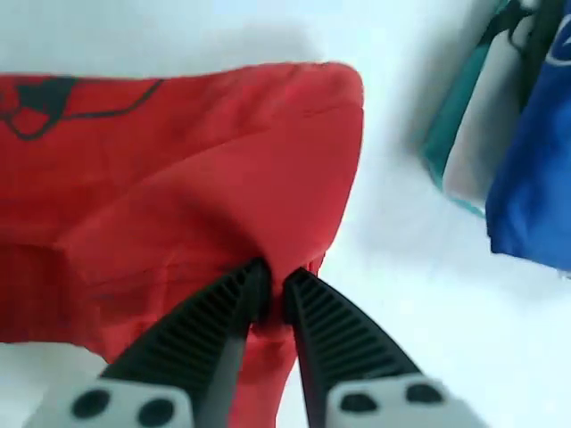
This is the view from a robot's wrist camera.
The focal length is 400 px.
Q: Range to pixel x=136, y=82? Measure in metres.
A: ~0.229 metres
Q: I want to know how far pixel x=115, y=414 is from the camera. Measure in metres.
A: ~0.070 metres
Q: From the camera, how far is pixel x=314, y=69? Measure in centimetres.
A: ~21.3 centimetres
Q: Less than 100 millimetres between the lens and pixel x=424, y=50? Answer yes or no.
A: No
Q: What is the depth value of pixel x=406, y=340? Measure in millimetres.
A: ~281 millimetres
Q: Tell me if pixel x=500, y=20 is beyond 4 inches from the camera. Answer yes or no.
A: Yes
